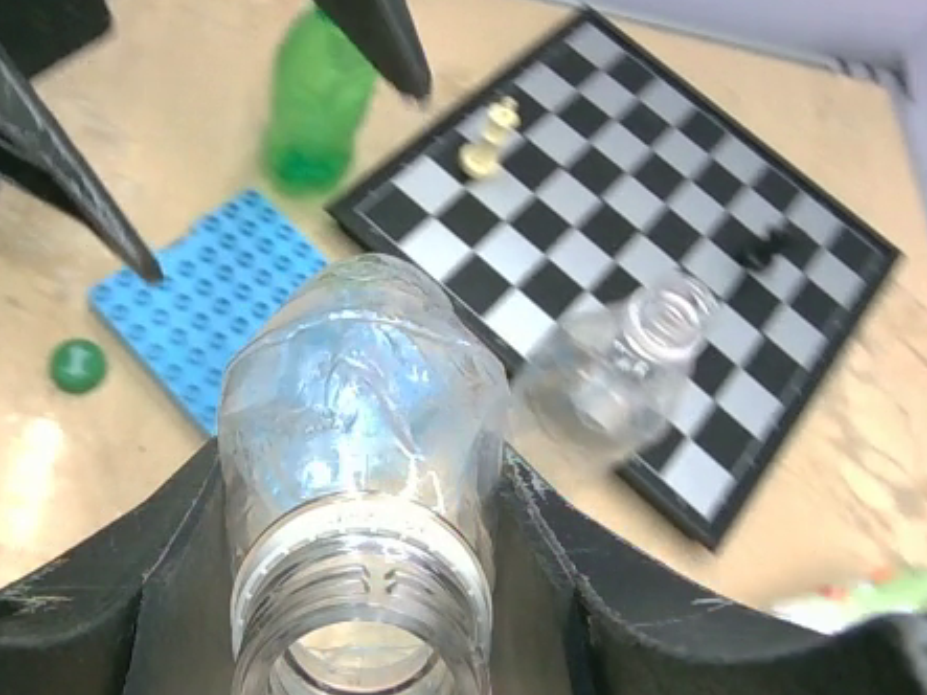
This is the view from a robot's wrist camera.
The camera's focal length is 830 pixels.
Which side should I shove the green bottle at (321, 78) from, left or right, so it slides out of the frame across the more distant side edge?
left
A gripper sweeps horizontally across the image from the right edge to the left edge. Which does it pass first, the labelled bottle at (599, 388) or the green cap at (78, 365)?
the labelled bottle
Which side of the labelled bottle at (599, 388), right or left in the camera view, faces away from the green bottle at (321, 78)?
right
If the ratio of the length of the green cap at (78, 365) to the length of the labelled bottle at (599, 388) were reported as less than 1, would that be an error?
no
